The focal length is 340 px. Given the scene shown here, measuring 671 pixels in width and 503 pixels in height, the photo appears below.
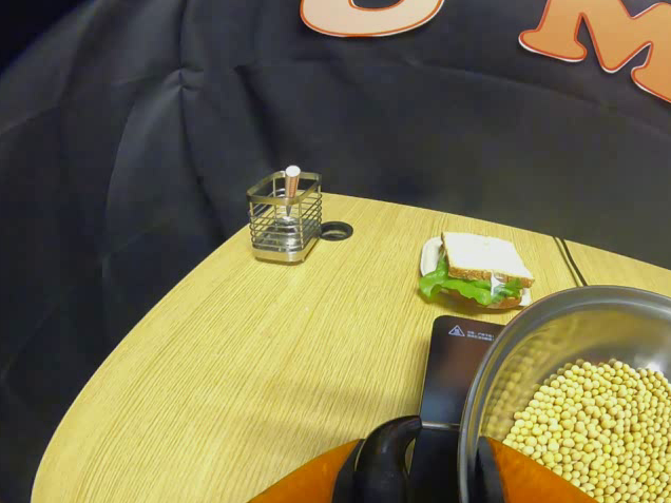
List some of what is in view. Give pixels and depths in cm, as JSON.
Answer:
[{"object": "black loop handle", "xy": [385, 495], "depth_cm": 8.7}, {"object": "black induction cooktop", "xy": [448, 364], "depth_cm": 22.7}]

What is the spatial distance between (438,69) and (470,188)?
0.884 feet

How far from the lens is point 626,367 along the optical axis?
170 millimetres

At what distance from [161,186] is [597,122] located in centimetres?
83.9

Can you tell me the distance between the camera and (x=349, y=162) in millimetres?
664

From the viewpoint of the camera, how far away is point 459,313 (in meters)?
0.383

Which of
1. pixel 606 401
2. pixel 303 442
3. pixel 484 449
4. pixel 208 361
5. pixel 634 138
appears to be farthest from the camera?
pixel 634 138

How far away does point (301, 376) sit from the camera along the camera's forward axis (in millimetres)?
309

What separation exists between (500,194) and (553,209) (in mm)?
114

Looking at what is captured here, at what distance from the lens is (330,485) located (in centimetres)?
9.1

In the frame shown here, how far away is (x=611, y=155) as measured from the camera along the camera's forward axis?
435 mm

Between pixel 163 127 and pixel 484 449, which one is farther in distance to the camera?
pixel 163 127

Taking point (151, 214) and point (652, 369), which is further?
point (151, 214)

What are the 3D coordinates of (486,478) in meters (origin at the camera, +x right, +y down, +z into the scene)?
(0.048, 0.088, 0.082)

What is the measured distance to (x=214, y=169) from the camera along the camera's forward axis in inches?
27.84

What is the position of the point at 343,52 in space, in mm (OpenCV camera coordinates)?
(-12, -419, 522)

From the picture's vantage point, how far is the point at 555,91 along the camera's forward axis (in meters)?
0.426

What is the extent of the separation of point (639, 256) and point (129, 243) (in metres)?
1.087
